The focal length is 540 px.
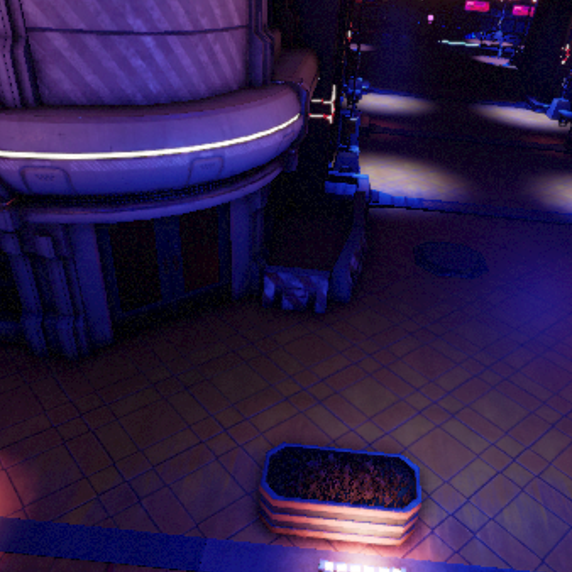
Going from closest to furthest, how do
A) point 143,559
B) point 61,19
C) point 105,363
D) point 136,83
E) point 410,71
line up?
point 143,559 → point 61,19 → point 136,83 → point 105,363 → point 410,71

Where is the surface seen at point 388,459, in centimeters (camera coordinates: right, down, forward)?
(155, 262, 785)

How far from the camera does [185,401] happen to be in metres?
9.89

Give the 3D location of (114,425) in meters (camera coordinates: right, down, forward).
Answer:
(-2.88, 2.42, 9.36)

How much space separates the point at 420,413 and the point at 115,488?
5333 millimetres

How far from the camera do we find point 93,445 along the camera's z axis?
8.97 meters

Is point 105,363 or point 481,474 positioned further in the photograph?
point 105,363

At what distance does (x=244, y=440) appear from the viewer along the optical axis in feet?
29.9

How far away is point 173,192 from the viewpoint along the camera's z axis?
941cm

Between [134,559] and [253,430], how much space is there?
2788 mm

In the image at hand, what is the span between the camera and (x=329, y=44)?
1514cm

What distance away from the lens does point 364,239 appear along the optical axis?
14658mm

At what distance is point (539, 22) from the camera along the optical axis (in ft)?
130

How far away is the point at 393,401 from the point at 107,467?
200 inches

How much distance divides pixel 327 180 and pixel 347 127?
1958 mm

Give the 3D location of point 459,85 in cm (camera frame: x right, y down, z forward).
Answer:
(1186, -1340, 3665)

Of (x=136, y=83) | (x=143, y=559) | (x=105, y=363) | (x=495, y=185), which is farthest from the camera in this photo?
(x=495, y=185)

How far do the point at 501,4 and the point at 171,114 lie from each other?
2401 inches

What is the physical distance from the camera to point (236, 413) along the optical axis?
9663 mm

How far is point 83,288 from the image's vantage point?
1040 centimetres

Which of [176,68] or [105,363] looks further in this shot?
[105,363]

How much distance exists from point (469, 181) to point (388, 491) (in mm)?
15993
